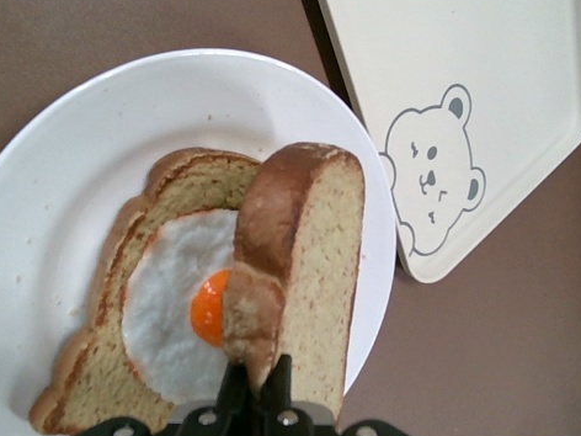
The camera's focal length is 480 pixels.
From the viewpoint of this photo, the egg slice @ [163, 307] is 8.2 inches away.
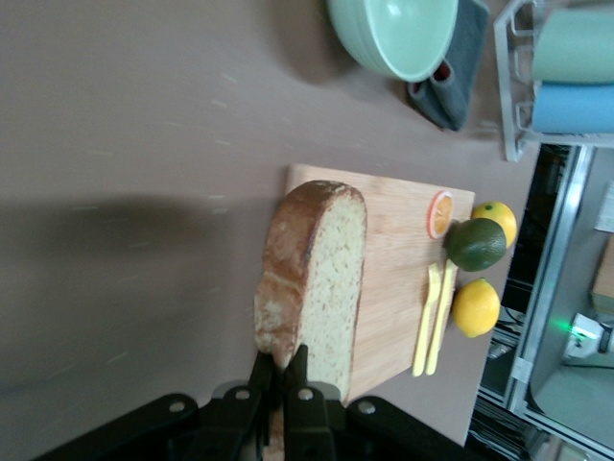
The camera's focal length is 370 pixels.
From the viewpoint of this photo, the slice @ [315, 279] is 5.8 inches away.
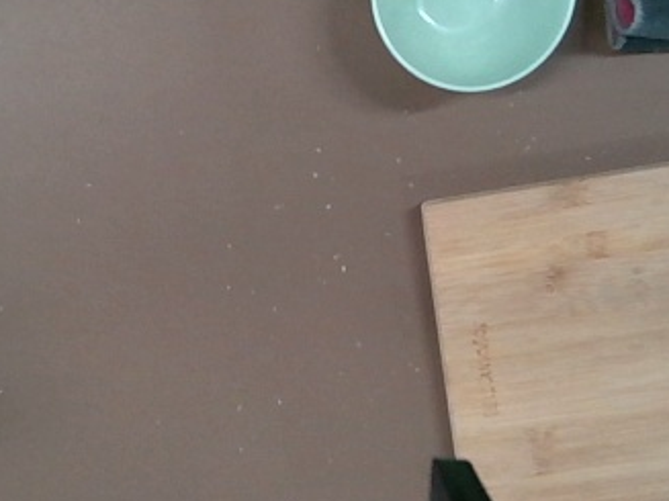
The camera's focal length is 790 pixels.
From the viewpoint of this photo, the surface at [50, 340] is 22.1 inches away.
